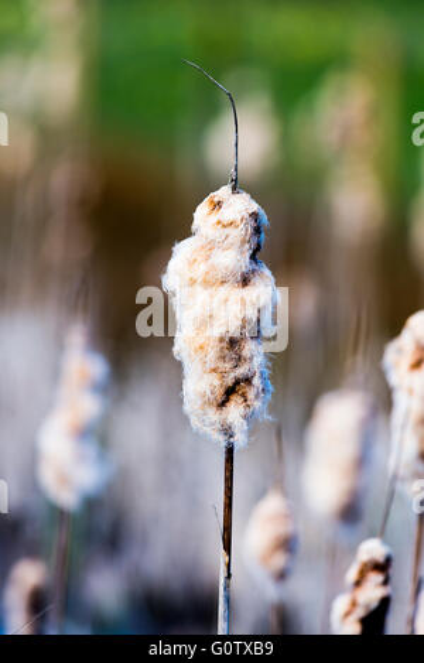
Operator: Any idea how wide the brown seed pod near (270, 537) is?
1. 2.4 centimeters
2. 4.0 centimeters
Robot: 2. 4.0 centimeters
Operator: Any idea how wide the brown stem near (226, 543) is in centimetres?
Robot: 0.5 centimeters
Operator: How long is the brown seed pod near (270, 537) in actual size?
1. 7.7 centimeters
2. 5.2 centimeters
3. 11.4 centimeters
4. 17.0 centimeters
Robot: 1. 7.7 centimeters
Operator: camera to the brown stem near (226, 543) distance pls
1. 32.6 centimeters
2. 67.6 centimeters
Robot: 2. 67.6 centimeters
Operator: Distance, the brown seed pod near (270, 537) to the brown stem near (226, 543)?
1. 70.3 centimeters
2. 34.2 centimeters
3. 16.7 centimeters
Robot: 3. 16.7 centimeters
